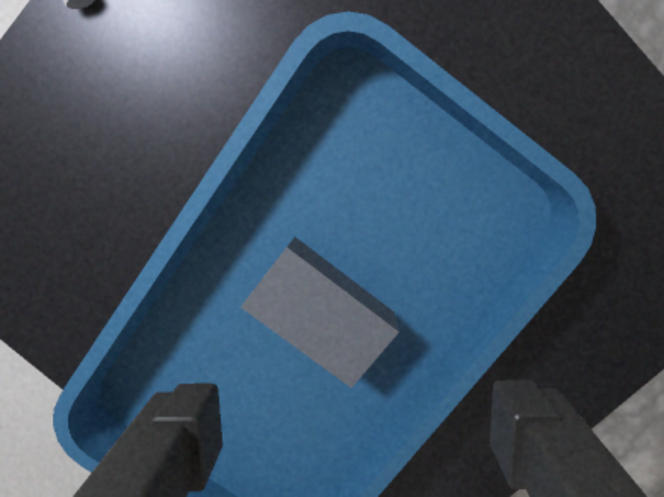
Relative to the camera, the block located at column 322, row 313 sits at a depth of 24 cm.
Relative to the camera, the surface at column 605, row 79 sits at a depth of 24 cm.
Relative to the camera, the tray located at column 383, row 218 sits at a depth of 26 cm.
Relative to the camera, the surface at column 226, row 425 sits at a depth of 29 cm.
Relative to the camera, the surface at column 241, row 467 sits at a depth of 29 cm.
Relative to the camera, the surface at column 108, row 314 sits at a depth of 28 cm.
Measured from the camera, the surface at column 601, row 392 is 27 cm away.
